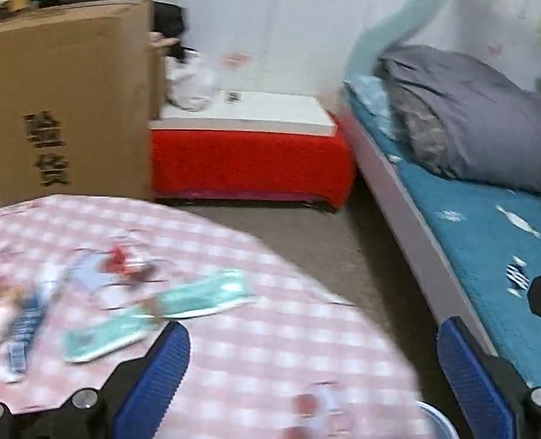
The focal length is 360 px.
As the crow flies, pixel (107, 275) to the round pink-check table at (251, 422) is 171 millimeters.
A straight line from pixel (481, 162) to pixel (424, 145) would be 202 millimeters long.
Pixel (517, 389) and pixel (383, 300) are 1215 millimeters apart.
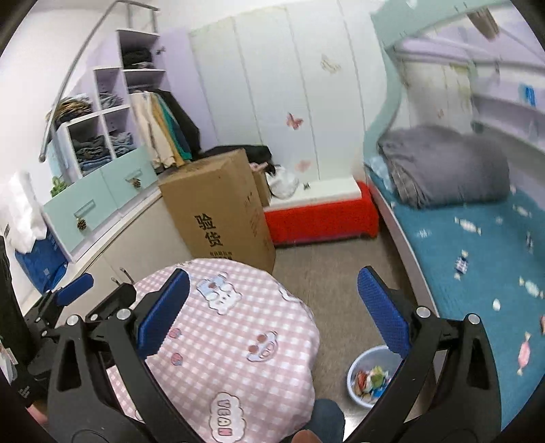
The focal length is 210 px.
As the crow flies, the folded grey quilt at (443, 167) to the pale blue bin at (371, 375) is 1055 millimeters.
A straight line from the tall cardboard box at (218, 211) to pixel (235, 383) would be 900 millimeters long.
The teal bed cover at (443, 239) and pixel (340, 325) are 677 millimeters apart.
